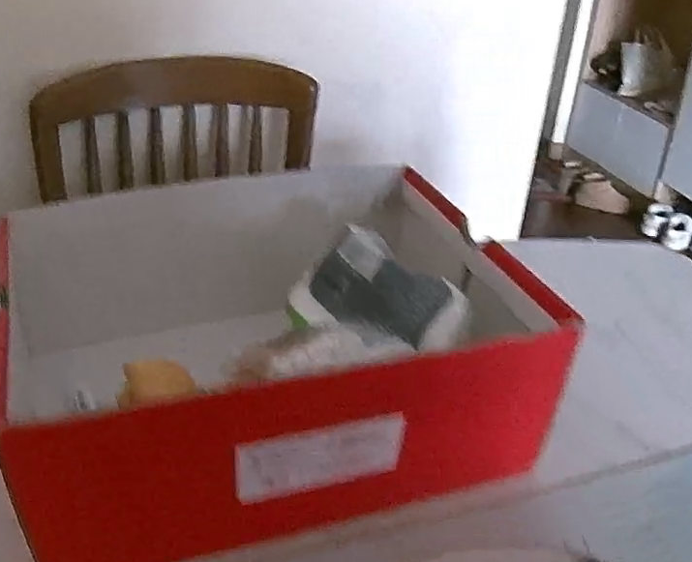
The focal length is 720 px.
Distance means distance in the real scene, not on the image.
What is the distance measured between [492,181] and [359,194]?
990 mm

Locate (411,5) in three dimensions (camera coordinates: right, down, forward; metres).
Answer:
(0.104, -0.483, 1.193)

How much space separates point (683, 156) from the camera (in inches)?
97.89

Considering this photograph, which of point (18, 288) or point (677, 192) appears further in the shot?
point (677, 192)

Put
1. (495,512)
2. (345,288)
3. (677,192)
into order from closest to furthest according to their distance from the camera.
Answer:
1. (495,512)
2. (345,288)
3. (677,192)

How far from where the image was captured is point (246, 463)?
0.307 metres

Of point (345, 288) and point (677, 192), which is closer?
point (345, 288)

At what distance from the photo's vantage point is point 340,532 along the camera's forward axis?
35.4 cm

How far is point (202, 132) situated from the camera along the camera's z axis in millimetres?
1173

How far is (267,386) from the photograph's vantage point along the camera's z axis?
0.286 m

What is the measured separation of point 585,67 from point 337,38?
7.057 feet

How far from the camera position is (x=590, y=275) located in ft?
2.056

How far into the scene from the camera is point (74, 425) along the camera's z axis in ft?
0.855

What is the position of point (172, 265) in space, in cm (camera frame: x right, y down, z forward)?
(-11.5, -1.3, 47.5)

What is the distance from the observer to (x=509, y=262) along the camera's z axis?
0.399 metres

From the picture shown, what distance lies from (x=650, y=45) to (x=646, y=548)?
9.405 ft

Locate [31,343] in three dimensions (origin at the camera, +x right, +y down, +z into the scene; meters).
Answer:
(-0.212, 0.034, 0.457)

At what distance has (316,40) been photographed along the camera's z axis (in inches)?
46.28

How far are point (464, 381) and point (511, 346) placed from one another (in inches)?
1.07

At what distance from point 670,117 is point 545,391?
2.584m

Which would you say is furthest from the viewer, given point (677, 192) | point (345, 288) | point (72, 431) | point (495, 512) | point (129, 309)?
point (677, 192)

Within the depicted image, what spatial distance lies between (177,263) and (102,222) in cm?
6.1

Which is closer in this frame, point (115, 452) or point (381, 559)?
point (115, 452)
